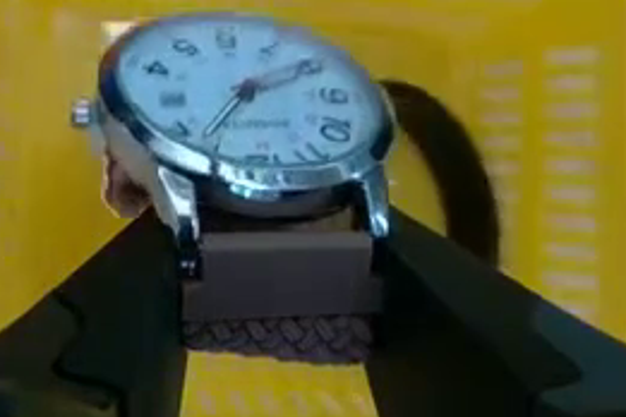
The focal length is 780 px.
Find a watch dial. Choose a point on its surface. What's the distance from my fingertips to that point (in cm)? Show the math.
Where the fingertips would meet: pixel (274, 231), depth ≈ 10.9 cm
Watch dial: pixel (248, 89), depth ≈ 10.3 cm
Forward = object depth − fingertip depth = 10.3 − 10.9 = -0.6 cm
Right of the fingertips ≈ -0.4 cm
Down from the fingertips ≈ -2.0 cm
Distance = √(forward² + right² + down²) = √((-0.6)² + (-0.4)² + (-2.0)²) = 2.1 cm
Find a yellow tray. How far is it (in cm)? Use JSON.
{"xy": [497, 20], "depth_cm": 20.6}
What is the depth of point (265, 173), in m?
0.091
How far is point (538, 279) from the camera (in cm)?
20.0
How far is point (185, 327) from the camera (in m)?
0.088
